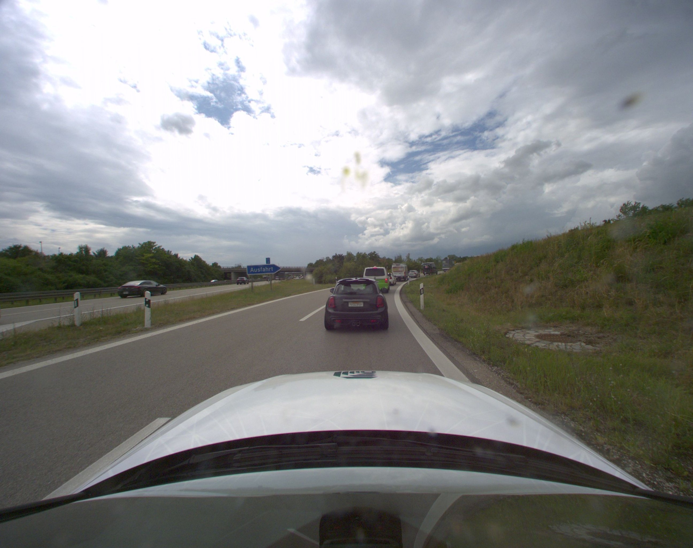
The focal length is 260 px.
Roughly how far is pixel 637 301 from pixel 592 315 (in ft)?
2.91

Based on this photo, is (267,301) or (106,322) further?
(267,301)

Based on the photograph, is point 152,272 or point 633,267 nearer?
point 633,267

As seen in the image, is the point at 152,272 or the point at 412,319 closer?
the point at 412,319

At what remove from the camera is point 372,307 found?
264 inches

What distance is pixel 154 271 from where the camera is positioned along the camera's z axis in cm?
6593

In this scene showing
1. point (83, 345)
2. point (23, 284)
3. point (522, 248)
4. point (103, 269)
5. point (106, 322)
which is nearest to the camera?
point (83, 345)

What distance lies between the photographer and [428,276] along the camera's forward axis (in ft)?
164

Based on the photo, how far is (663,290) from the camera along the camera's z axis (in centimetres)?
582

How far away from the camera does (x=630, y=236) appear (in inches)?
334

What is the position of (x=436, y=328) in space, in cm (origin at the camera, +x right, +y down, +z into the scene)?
(240, 157, 728)

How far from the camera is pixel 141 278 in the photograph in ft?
198

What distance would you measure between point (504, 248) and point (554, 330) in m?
15.8

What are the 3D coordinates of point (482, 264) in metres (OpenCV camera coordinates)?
(9.93, -0.57, 19.60)

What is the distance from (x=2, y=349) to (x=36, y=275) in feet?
169

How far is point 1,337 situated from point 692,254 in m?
17.8

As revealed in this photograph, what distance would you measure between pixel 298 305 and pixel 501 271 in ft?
37.4

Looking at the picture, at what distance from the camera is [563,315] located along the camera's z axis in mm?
7072

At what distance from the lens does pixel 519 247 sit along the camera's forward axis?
630 inches

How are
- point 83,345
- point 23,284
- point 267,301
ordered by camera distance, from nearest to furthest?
point 83,345 → point 267,301 → point 23,284

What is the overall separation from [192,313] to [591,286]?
14.2m

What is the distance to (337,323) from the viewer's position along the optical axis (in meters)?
6.74

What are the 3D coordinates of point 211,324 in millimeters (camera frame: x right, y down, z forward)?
(-4381, 1606, 8145)
